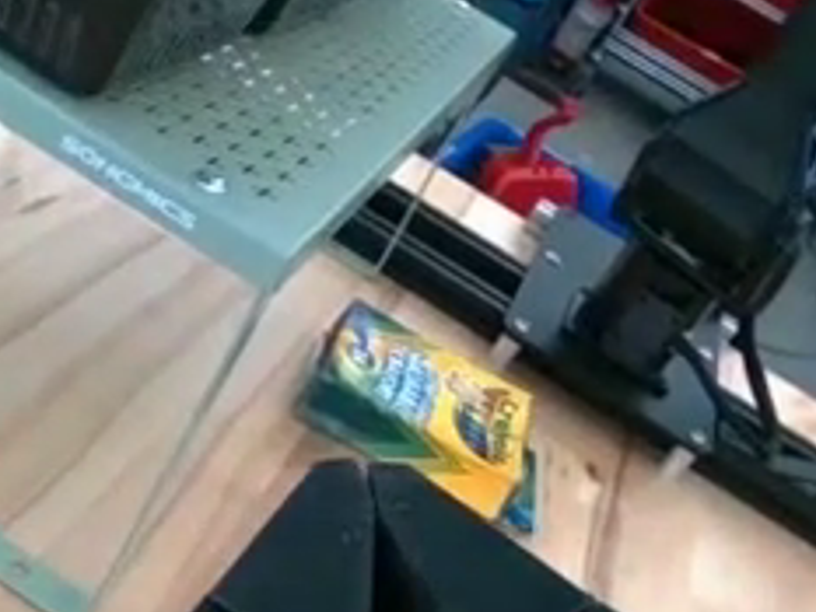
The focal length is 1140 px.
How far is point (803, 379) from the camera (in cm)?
295.0
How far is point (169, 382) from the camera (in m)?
0.472
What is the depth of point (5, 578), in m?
0.358
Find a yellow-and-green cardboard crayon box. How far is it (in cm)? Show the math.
Position in the image: (400, 400)
Edge pixels: (320, 357), (523, 462)
Span in pixels = sqrt((523 - 320)^2 + (462 - 357)^2) = 229 px
Actual span: about 10.0 cm
Distance = focal length * actual span / span in pixels = 1140 * 10.0 / 229 = 49.8 cm
